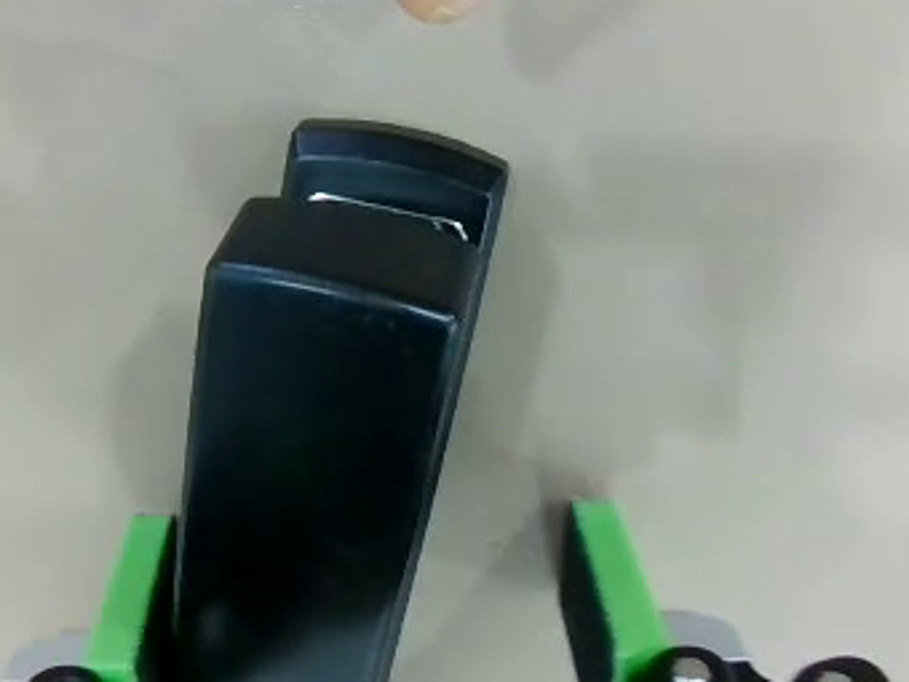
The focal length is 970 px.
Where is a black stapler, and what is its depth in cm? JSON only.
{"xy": [319, 530], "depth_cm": 10.3}
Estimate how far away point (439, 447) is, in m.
0.103
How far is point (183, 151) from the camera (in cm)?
15.1
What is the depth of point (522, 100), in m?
0.142
